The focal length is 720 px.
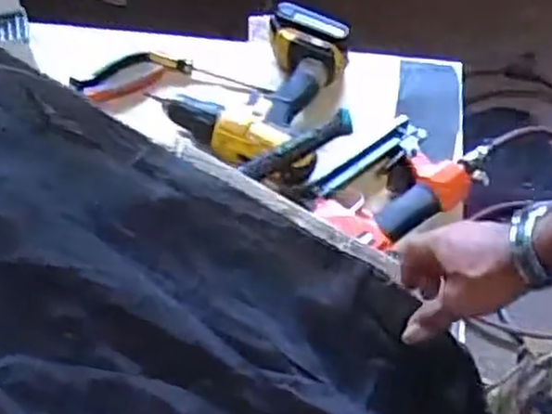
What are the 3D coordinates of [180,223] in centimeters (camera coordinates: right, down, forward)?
(-6.8, 1.2, 50.9)

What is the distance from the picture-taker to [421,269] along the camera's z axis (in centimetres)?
62.3

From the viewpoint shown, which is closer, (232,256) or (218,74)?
(232,256)

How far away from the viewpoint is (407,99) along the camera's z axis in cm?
91.8

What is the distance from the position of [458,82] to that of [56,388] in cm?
69.4

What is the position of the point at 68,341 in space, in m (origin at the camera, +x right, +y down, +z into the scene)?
(-0.125, 0.080, 0.427)

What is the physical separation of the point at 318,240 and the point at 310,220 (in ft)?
0.064

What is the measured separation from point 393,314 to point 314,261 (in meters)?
0.095

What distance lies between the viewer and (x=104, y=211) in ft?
1.538

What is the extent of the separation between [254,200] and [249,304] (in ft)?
0.270

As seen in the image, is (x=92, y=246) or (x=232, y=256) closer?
(x=92, y=246)

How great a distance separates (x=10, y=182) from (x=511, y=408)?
49.6 cm

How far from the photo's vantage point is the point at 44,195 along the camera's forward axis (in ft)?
1.453

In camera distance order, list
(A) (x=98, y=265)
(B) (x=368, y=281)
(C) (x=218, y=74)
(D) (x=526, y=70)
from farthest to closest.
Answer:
(D) (x=526, y=70) > (C) (x=218, y=74) > (B) (x=368, y=281) > (A) (x=98, y=265)

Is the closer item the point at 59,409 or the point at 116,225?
the point at 59,409

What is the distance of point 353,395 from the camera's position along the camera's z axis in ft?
1.875

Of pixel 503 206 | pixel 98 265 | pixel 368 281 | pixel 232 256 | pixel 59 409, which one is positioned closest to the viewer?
pixel 59 409

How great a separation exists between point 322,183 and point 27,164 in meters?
0.450

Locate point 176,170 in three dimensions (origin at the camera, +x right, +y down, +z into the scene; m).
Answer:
(-0.072, -0.027, 0.520)

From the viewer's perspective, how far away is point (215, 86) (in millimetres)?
946

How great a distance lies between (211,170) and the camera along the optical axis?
1.792 ft

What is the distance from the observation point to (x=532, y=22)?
1.751 metres

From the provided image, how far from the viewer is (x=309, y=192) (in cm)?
83.5
